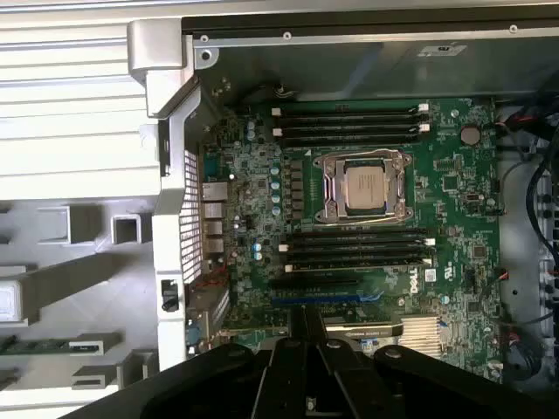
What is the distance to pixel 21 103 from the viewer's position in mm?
379

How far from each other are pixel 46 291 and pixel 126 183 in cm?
14.8

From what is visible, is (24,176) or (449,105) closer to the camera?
(449,105)

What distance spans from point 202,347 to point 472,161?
0.317 metres

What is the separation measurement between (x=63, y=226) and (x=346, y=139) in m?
0.317

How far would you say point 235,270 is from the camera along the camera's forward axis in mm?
359

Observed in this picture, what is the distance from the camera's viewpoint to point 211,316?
0.863ft

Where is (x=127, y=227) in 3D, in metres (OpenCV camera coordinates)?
(-0.154, 0.014, 0.348)

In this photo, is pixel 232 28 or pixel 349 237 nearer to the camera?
pixel 232 28

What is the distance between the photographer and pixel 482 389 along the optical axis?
0.083 meters

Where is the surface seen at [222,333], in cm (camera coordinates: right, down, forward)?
(-4.8, 10.2, 29.1)

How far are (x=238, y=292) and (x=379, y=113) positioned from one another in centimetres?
23.7

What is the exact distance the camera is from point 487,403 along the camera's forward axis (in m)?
0.077

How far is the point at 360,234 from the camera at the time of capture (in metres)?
0.355

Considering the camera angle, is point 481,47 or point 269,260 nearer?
point 481,47

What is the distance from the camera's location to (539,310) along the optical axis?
358 mm

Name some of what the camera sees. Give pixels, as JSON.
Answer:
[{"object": "tray", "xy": [90, 292]}]

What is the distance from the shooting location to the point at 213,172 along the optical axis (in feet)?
1.153
